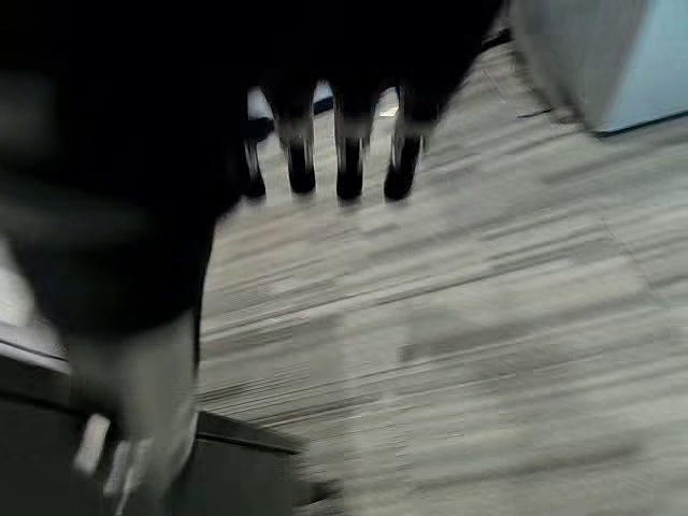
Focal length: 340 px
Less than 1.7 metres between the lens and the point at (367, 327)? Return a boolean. True
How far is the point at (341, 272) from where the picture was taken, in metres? It's about 0.789 metres away.
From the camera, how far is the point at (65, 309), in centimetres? 6.8 centimetres from the camera.
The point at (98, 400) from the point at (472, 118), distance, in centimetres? Around 102.1 centimetres.
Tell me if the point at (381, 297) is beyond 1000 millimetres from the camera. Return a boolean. False
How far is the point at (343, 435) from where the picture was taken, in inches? It's about 23.7 inches away.
